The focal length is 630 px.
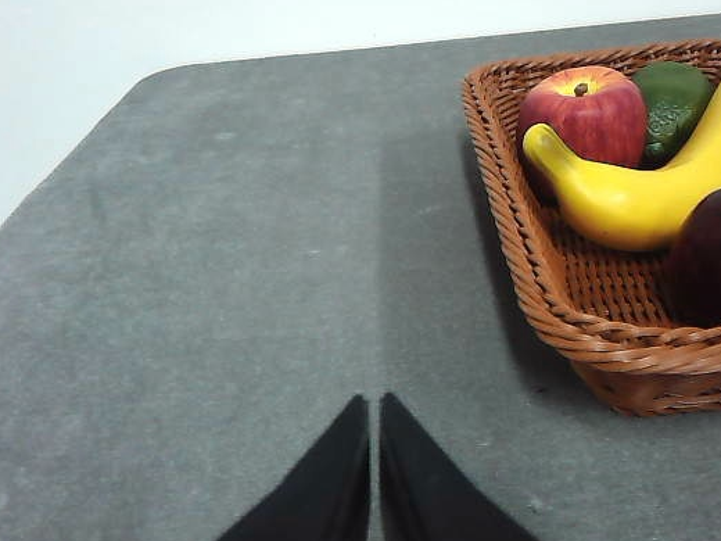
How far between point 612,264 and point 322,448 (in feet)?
0.839

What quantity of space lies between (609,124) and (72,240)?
1.090ft

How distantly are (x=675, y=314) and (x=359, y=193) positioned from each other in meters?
0.215

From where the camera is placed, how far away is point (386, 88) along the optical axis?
590mm

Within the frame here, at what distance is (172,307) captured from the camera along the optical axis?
34.4 centimetres

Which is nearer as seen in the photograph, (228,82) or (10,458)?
(10,458)

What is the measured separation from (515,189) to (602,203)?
4.2 cm

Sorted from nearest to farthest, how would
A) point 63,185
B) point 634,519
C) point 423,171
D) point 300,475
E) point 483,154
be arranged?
point 300,475 → point 634,519 → point 483,154 → point 423,171 → point 63,185

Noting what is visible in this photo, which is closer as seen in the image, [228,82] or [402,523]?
[402,523]

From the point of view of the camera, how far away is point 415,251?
363 millimetres

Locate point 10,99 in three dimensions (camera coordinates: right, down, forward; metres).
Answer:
(-0.400, -0.196, 0.730)

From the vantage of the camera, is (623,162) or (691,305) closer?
(691,305)

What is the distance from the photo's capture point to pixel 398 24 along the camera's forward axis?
68.2 centimetres

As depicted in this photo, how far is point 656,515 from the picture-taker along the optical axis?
0.218 m

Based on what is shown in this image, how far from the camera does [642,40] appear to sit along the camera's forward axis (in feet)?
2.039

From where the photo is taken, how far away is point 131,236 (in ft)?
1.348

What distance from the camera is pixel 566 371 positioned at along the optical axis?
10.84 inches

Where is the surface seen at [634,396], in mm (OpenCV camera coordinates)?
(102, 47, 235)

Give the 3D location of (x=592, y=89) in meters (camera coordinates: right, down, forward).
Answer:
(0.125, -0.098, 0.336)

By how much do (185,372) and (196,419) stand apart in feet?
0.105

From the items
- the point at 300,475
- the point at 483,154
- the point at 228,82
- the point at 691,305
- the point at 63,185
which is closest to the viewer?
the point at 300,475

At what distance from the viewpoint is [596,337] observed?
20.7cm

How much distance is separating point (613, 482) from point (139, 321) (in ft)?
0.791
